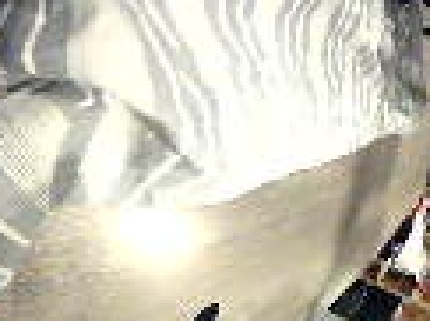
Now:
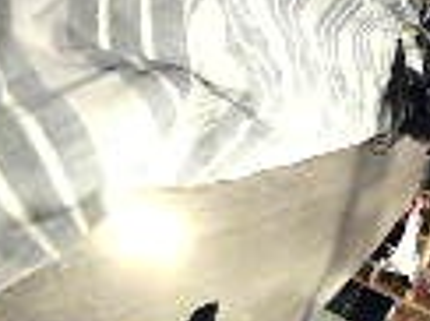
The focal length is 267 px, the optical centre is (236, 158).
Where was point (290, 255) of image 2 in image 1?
[292, 259]
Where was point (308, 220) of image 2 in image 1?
[310, 224]
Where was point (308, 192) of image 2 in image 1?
[310, 196]
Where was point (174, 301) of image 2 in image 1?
[176, 304]
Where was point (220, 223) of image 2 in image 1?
[221, 229]
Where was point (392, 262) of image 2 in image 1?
[399, 261]
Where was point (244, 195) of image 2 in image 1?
[246, 201]
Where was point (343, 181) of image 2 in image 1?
[346, 185]
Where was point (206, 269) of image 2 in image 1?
[207, 273]
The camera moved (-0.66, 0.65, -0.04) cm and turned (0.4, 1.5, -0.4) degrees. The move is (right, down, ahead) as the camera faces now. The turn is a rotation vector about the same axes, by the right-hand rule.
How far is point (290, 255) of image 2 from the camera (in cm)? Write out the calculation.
In image 1: (292, 259)
Lens distortion: too large to triangulate
Depth by eye: about 26.9 cm
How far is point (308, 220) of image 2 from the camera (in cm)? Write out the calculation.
In image 1: (310, 224)
Lens distortion: small
Without the rotation = (310, 224) rotated by (-0.4, -1.5, 0.4) degrees = (302, 226)
Shift in x = 302 - 308 = -6 px, too small to triangulate
Depth by eye: about 27.7 cm
